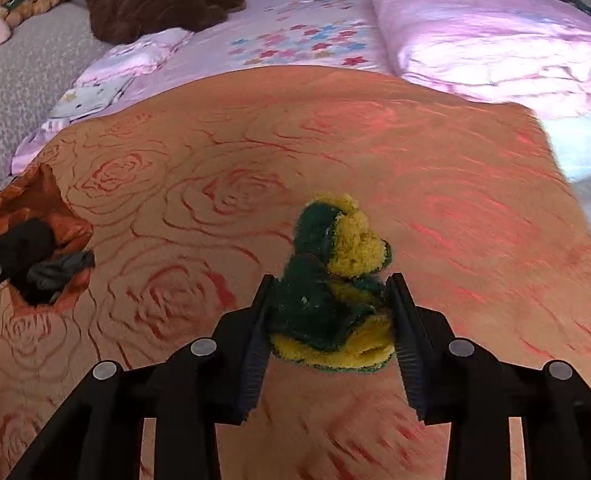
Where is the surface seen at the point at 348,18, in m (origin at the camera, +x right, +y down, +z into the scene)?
(0.160, -0.735, 0.946)

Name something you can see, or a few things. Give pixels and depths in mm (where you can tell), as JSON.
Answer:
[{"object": "wrapper", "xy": [39, 204]}, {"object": "table", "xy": [447, 198], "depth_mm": 209}]

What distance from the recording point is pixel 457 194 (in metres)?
0.209

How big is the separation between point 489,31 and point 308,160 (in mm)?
536

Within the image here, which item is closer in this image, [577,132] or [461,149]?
[461,149]

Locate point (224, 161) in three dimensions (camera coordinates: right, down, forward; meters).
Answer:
(-0.060, -0.064, 0.274)

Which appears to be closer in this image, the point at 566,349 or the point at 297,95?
the point at 566,349

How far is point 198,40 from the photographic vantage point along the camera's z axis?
1.084 m

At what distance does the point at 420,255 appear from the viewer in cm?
18.6

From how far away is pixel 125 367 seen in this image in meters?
0.169

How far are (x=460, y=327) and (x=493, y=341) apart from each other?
0.019m

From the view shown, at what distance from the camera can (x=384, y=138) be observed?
10.26 inches

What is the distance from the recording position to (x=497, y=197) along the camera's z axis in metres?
0.201

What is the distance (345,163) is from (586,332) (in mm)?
202

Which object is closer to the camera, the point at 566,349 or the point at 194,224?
the point at 566,349

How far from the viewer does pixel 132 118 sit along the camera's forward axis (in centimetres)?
37.0

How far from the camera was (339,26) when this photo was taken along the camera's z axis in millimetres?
891

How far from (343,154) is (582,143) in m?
0.652
